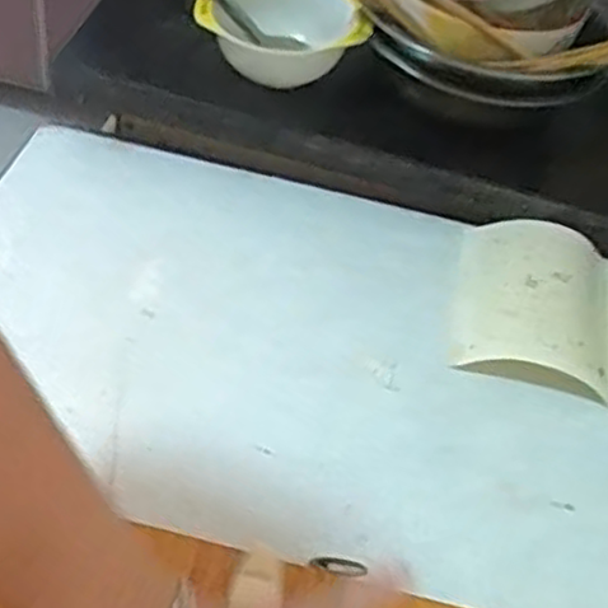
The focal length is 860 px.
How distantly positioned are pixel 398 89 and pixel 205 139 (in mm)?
158

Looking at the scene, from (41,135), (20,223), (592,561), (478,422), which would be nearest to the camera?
(592,561)

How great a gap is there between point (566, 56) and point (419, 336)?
0.22 m

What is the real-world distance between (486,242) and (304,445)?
232 mm

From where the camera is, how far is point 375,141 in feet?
2.19

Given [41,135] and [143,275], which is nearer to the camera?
[143,275]

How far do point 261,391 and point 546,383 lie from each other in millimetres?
190

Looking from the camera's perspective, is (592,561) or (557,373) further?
(557,373)

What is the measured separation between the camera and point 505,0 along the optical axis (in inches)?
24.40

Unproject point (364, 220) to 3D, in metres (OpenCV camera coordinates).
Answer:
(0.047, -0.066, 0.685)

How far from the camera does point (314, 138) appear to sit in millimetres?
676

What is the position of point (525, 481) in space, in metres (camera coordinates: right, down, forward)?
(0.135, 0.109, 0.546)

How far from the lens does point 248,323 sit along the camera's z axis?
0.60 metres

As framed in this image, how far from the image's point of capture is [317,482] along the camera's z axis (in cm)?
51.8

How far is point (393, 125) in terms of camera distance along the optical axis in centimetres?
66.4

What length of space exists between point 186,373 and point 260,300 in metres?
0.09

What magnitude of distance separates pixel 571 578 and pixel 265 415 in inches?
7.86

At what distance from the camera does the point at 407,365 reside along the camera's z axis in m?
0.59

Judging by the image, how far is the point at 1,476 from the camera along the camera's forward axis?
0.32 m

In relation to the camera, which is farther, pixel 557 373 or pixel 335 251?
pixel 335 251

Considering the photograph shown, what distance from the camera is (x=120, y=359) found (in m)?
0.56

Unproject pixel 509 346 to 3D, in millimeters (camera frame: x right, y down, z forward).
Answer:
(134, 28, 582)

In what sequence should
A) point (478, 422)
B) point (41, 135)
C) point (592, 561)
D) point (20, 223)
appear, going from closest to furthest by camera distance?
point (592, 561)
point (478, 422)
point (20, 223)
point (41, 135)
